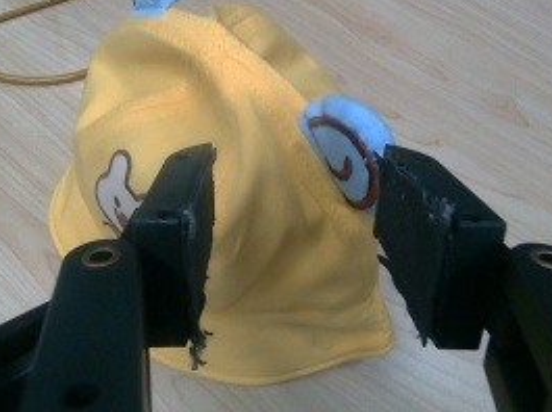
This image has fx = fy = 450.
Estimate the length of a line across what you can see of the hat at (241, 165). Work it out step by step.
Real size ≈ 18.2 cm
Opposite edges: (204, 375), (268, 16)
Size in the image = √((268 - 204)² + (375 - 16)²) = 365 px
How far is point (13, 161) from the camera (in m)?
0.28
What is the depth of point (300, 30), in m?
0.36
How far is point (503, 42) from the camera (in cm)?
37.7
